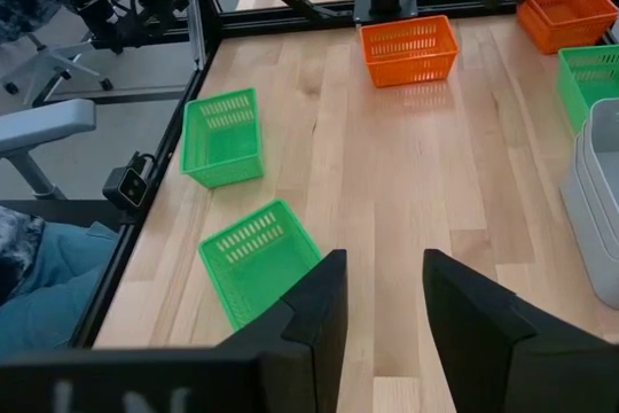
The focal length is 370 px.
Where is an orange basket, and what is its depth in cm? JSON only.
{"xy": [410, 46], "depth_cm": 69.0}
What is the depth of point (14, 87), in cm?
203.8
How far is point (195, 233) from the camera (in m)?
0.507
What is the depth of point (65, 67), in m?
2.073
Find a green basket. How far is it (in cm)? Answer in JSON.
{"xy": [222, 147], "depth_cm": 60.2}
